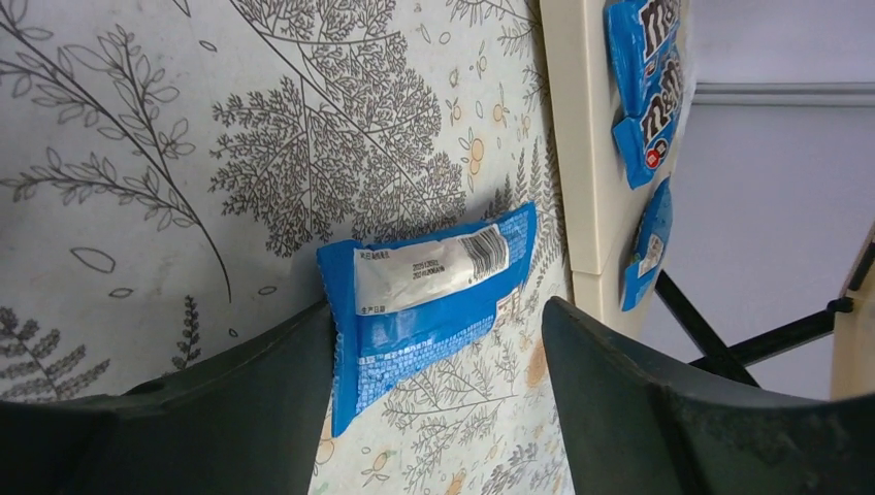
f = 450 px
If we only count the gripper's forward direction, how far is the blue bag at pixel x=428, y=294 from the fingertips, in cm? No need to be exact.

1 centimeter

